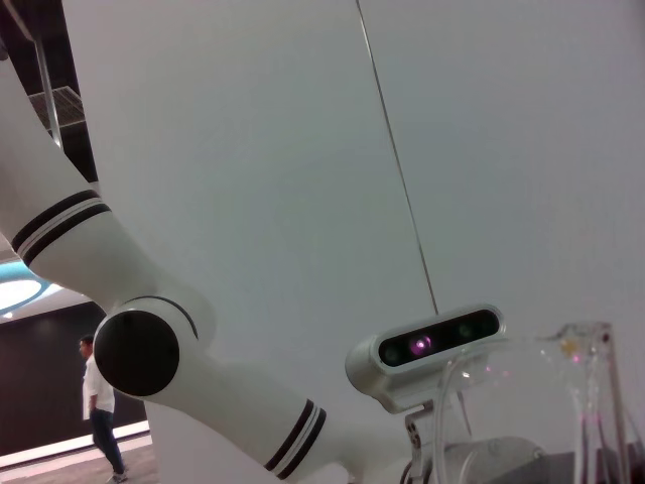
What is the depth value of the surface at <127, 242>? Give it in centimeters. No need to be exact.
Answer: Approx. 42 cm.
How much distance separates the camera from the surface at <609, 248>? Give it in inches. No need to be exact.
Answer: Approx. 30 in.
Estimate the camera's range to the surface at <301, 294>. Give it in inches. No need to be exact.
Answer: Approx. 31 in.
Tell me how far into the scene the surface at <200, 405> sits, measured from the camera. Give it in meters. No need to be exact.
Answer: Approx. 0.40 m.
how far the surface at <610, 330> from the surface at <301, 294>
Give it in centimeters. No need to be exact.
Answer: Approx. 39 cm.
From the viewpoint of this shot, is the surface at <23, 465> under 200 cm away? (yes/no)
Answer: No.
